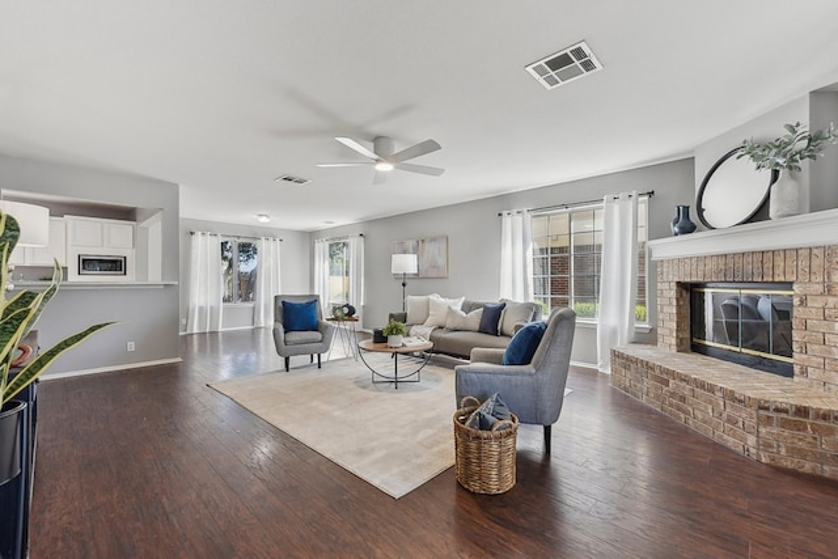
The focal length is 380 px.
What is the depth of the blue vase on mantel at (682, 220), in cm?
375.6
